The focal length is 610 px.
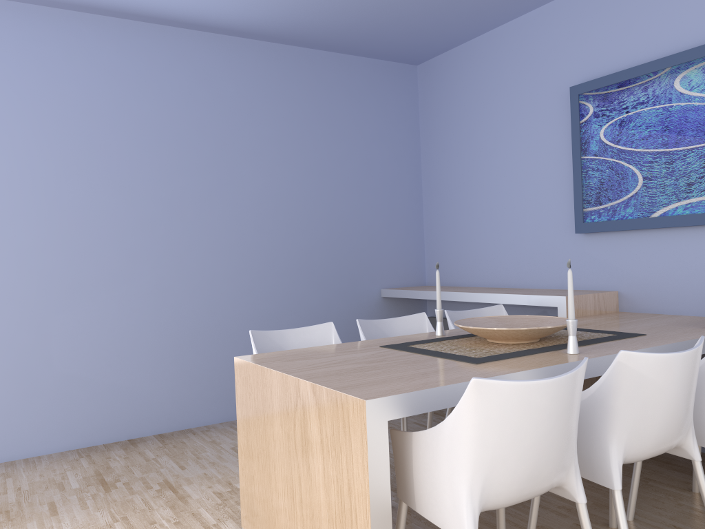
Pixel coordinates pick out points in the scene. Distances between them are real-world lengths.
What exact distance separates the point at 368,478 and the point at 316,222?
3.13m

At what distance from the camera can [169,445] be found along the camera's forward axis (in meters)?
3.73

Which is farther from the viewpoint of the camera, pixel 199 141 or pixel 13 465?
pixel 199 141

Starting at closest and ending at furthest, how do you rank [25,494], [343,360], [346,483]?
[346,483]
[343,360]
[25,494]

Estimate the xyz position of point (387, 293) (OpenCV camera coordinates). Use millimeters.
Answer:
(276, 233, 4854)

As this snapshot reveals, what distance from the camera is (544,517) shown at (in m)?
2.52

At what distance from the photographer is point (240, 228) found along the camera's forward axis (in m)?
4.32

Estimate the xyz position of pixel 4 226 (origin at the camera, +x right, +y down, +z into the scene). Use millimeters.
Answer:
(-2030, -223, 3561)

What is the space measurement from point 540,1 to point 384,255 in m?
2.13

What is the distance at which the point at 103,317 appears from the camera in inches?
151

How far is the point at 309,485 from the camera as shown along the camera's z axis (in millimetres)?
1950

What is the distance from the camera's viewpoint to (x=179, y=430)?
4064 millimetres

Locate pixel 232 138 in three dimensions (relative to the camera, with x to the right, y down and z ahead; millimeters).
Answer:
(-844, -883, 4290)

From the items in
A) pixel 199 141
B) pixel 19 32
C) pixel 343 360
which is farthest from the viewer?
pixel 199 141

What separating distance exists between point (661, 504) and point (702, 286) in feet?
3.91

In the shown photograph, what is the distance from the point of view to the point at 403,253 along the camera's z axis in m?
5.04

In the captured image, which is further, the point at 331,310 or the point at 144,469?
the point at 331,310

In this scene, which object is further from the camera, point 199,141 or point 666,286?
point 199,141

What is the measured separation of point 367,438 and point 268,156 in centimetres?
313

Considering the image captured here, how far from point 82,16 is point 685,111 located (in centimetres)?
354

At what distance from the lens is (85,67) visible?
150 inches

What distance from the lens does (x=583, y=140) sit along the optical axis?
3687mm

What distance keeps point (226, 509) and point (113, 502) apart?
1.89ft
